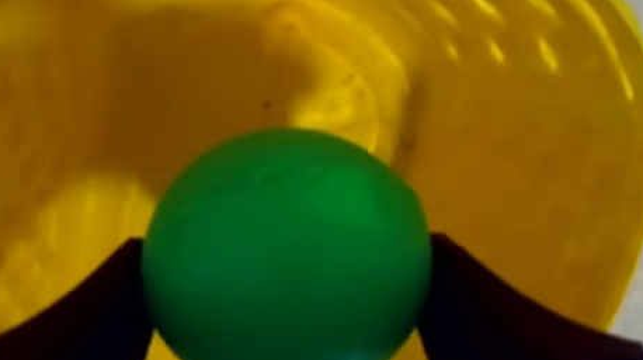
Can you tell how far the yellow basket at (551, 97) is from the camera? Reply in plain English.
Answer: Roughly 6.3 inches from the viewpoint.
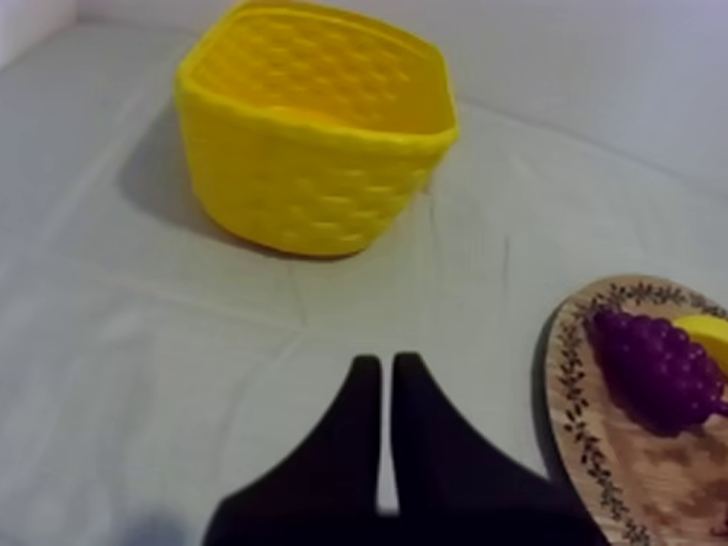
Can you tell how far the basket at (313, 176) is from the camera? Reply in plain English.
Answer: Roughly 13.7 inches from the viewpoint.
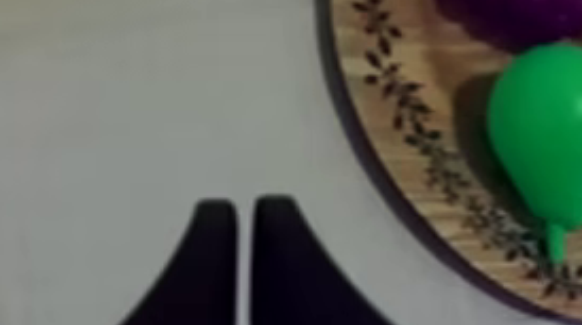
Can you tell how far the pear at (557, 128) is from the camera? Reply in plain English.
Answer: Roughly 14.0 inches from the viewpoint.
